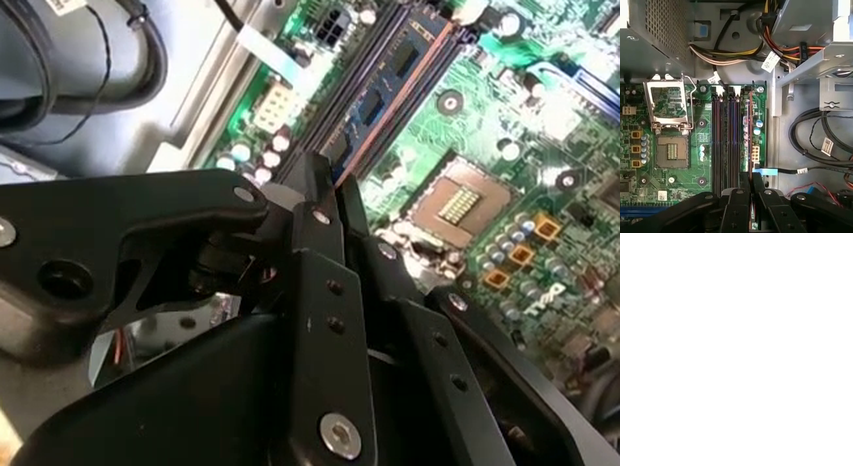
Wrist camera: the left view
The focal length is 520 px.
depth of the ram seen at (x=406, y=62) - 20.6 centimeters
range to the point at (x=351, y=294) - 9.4 centimeters
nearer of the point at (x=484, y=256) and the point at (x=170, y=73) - the point at (x=170, y=73)
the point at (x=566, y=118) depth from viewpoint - 23.3 centimeters
